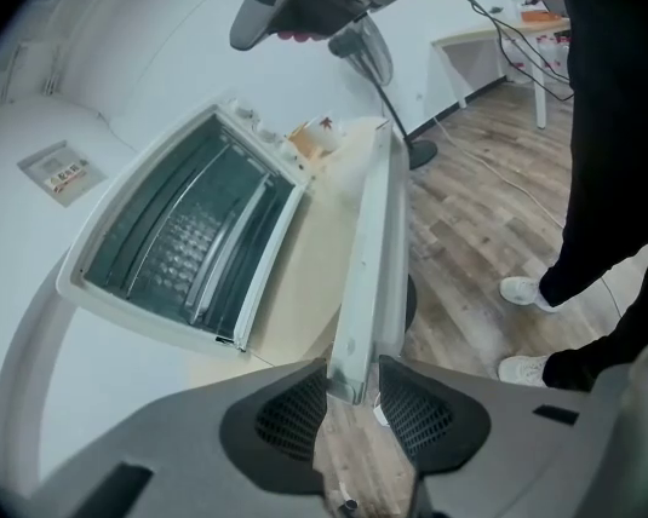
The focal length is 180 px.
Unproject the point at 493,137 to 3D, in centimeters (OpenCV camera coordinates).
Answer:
(126.6, -97.6, 91.5)

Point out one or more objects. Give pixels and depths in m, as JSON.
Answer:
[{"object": "door handle", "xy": [371, 260], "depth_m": 0.121}]

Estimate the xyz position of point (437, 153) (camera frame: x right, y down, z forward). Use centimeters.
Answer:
(92.4, -90.8, 124.5)

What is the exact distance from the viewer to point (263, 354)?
0.779 feet

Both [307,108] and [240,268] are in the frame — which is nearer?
[240,268]

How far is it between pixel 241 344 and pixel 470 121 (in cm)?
220.4

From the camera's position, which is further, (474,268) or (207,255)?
(474,268)

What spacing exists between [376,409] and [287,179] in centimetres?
96.0

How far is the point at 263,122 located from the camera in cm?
31.2

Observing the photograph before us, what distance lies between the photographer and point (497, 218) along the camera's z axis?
71.5 cm

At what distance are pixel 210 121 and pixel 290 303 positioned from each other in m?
0.345

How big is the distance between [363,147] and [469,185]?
40.43 inches

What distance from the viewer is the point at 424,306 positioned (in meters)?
0.803

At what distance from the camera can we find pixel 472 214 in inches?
32.59

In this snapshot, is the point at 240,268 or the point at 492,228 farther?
the point at 492,228

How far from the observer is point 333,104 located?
1.276m

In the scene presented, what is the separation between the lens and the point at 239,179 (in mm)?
394

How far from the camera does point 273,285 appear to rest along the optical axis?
302mm
